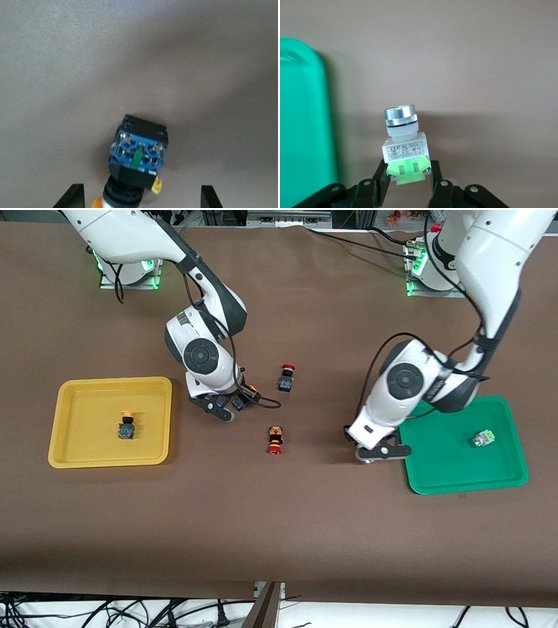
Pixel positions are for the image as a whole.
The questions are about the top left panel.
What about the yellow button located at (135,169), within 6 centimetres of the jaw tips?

Yes.

